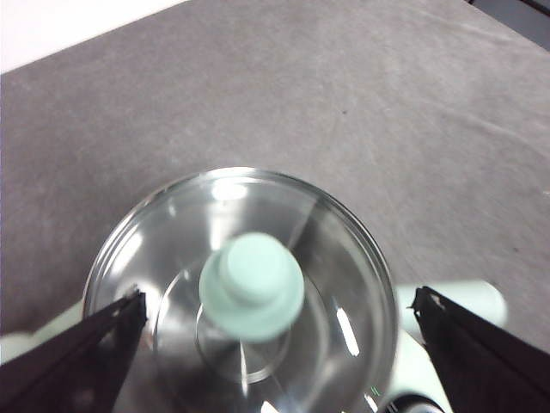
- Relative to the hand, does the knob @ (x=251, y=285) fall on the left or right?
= left
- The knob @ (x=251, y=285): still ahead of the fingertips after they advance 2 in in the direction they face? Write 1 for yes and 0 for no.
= 0
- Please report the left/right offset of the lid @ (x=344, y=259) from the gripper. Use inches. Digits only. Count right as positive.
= 1.4
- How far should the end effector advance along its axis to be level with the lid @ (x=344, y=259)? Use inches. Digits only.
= 3.9
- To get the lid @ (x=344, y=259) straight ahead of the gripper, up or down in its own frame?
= down
